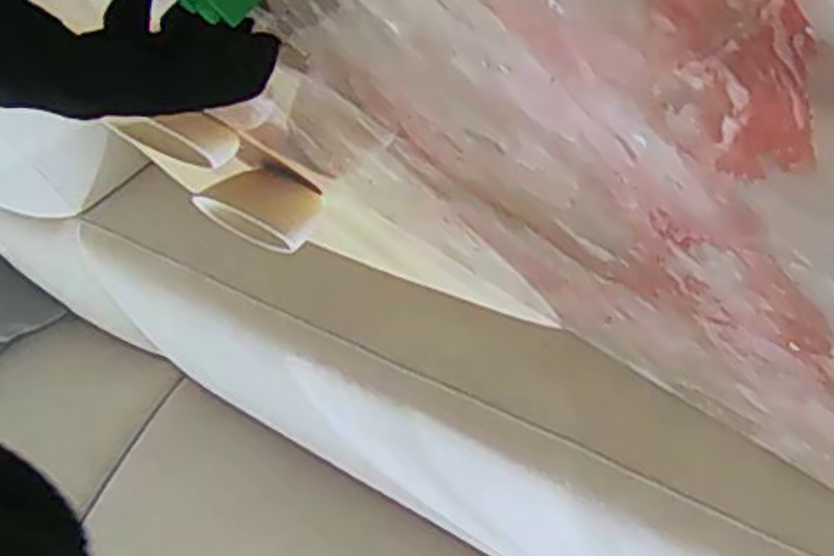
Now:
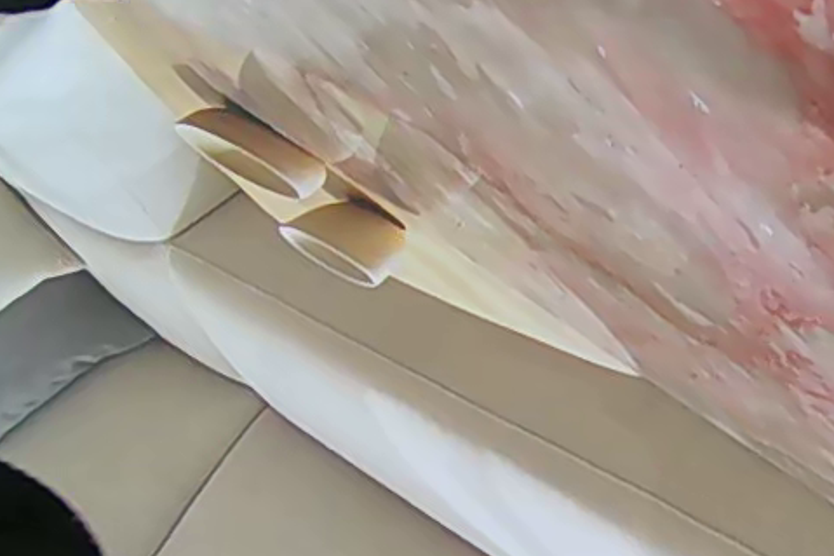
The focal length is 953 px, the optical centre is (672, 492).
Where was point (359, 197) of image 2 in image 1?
[273, 164]
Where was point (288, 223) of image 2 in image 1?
[201, 193]
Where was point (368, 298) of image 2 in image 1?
[286, 265]
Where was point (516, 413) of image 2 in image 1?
[437, 371]
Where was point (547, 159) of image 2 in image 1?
[432, 91]
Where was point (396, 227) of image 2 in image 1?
[312, 192]
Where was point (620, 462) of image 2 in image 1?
[543, 413]
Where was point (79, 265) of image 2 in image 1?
out of view
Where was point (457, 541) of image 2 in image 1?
[384, 501]
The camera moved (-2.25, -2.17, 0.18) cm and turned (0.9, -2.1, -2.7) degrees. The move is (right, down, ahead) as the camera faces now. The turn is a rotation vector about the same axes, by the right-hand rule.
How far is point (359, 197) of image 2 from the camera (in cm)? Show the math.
Same point in image 1: (273, 164)
Lens distortion: small
Without the rotation = (273, 164) rotated by (-0.9, 2.1, 2.7) degrees = (331, 168)
Shift in y = 168 - 197 = -29 px
Pixels from centre = 168 - 492 = -324 px
Depth = (focal length · move down - pixels from centre · move ahead) / shift = (953 · (-2.17) - (-324) · 0.18) / (-29) = (-2068.01 - (-58.32)) / (-29) = -2009.69 / (-29) = 69.3 cm
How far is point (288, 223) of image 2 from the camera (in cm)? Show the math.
Same point in image 1: (201, 193)
Lens distortion: small
Without the rotation = (201, 193) rotated by (-0.9, 2.1, 2.7) degrees = (260, 194)
Shift in y = 194 - 223 = -29 px
Pixels from centre = 194 - 492 = -298 px
Depth = (focal length · move down - pixels from centre · move ahead) / shift = (953 · (-2.17) - (-298) · 0.18) / (-29) = (-2068.01 - (-53.64)) / (-29) = -2014.37 / (-29) = 69.5 cm
